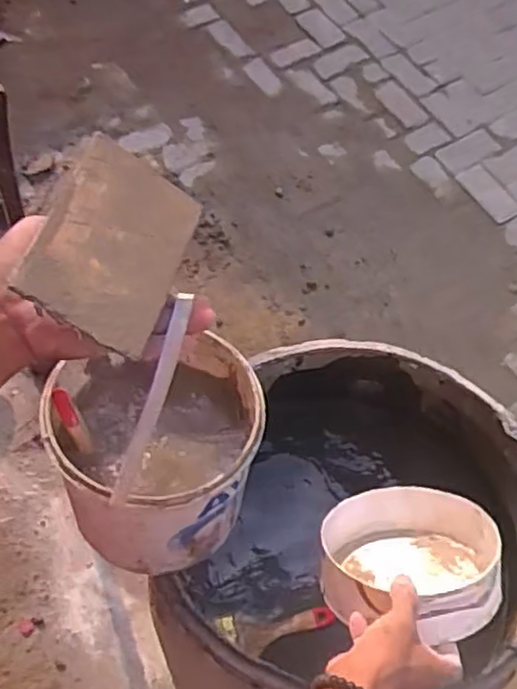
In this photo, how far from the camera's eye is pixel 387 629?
0.534m

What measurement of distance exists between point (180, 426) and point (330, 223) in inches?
51.99

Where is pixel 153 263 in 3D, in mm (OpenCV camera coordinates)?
(-67, -51, 443)

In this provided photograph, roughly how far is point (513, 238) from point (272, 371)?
1.267 metres

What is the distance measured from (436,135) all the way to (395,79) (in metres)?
0.238

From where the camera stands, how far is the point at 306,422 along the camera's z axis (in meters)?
1.020

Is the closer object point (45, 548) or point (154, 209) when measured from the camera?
point (154, 209)

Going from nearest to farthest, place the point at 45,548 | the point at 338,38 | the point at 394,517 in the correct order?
1. the point at 394,517
2. the point at 45,548
3. the point at 338,38

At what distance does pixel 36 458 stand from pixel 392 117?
139.3 cm

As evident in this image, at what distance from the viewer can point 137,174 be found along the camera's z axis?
1.635ft

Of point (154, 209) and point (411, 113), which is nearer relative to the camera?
point (154, 209)

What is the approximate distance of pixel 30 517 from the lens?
1.404 meters

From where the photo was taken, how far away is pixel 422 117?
81.19 inches

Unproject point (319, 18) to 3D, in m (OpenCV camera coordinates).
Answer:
(0.188, -1.001, 2.157)

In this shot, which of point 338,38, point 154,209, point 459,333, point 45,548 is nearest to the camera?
point 154,209

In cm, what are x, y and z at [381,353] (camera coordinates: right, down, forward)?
(15.3, 1.1, 85.9)

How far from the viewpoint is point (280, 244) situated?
1819 millimetres

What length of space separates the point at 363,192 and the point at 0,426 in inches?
44.11

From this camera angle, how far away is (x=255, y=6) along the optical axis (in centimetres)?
220.3

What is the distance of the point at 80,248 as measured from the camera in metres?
0.420

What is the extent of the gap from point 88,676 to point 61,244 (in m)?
1.114

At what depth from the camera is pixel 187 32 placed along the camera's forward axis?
2094 millimetres

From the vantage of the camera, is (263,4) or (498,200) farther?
(263,4)
